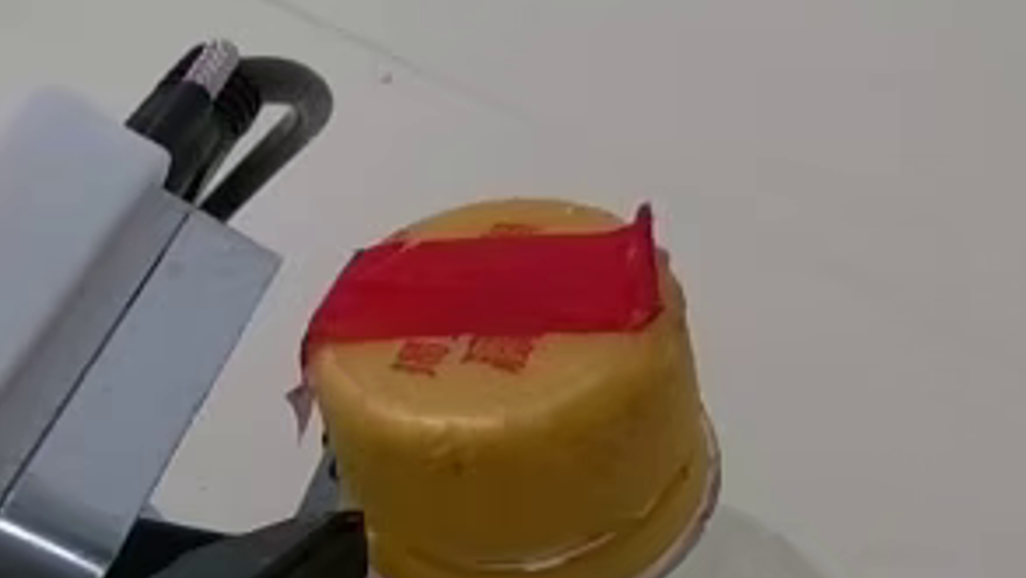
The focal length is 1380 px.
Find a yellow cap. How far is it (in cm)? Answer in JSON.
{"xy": [523, 474], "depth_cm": 9.7}
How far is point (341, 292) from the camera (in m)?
0.108
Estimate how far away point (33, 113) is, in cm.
11.7
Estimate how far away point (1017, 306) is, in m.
0.351
